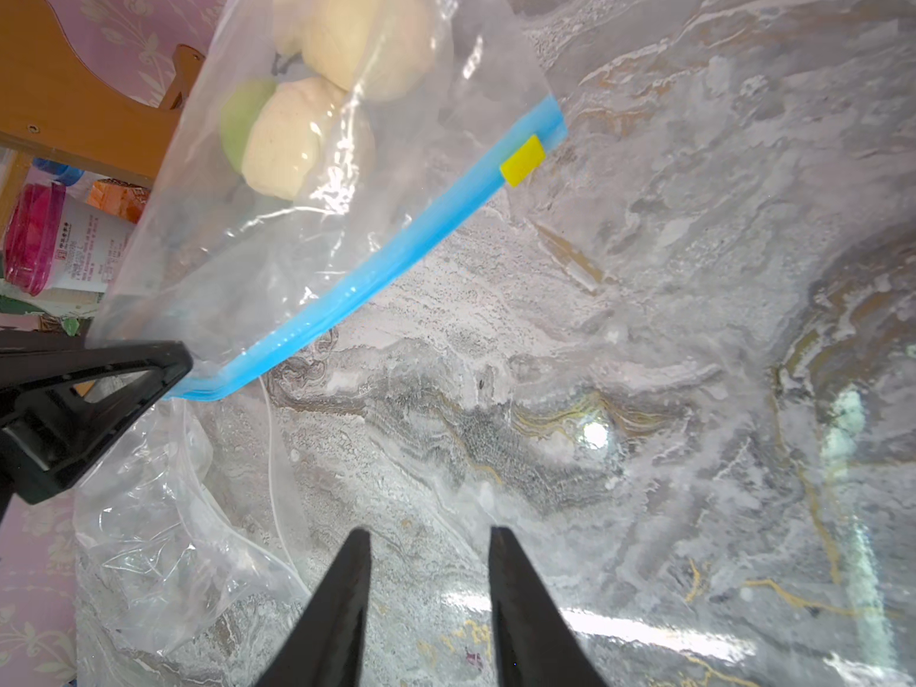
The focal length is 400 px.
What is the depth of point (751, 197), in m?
0.176
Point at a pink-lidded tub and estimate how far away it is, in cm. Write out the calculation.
Pixel: (65, 242)
Edge pixels: (46, 287), (80, 202)
Size in pixels = √((80 - 46)² + (287 - 202)²) = 92 px
Real size ≈ 7.8 cm
Depth = focal length · real size / size in pixels = 400 · 7.8 / 92 = 33.9 cm
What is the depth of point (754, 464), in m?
0.172
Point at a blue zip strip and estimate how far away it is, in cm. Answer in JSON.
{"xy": [214, 390], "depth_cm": 22.3}
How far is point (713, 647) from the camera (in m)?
0.178
